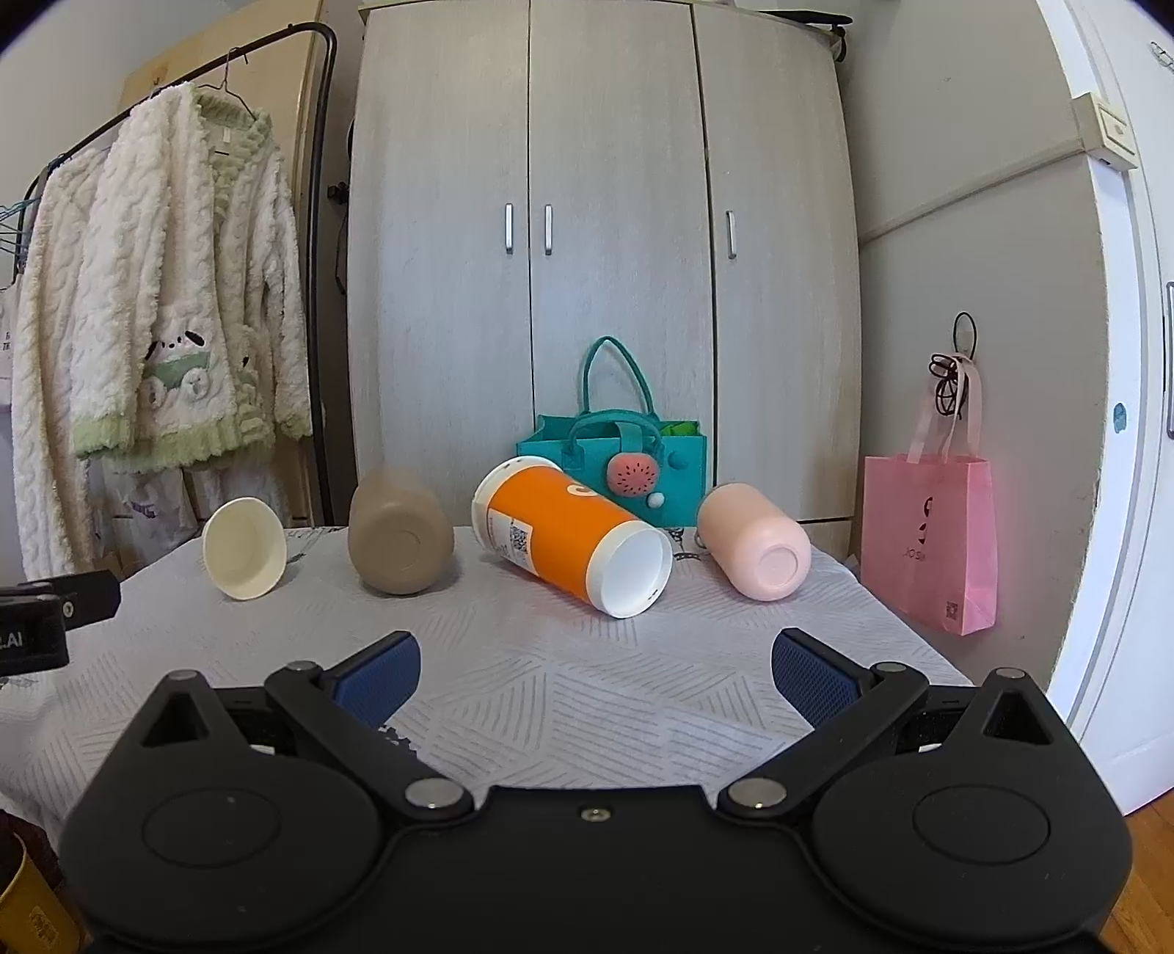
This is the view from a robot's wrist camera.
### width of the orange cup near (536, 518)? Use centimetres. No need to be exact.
about 7 centimetres

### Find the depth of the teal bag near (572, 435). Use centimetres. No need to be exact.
about 76 centimetres

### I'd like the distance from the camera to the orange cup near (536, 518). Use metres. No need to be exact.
about 0.35 metres

